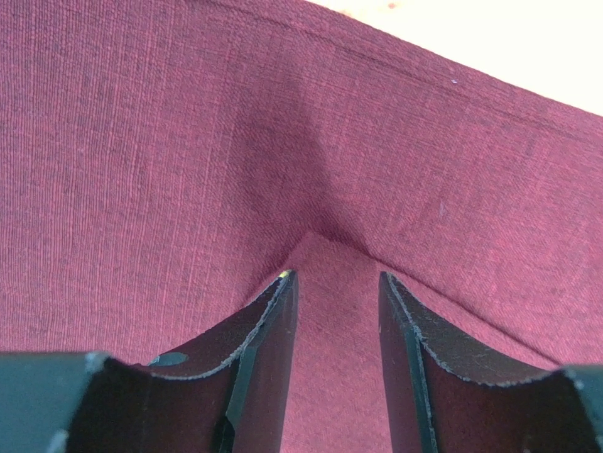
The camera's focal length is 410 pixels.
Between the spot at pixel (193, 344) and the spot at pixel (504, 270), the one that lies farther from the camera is the spot at pixel (504, 270).
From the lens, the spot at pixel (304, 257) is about 159 mm away.
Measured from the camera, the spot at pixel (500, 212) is 153 mm away.
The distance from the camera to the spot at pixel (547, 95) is 138 mm.
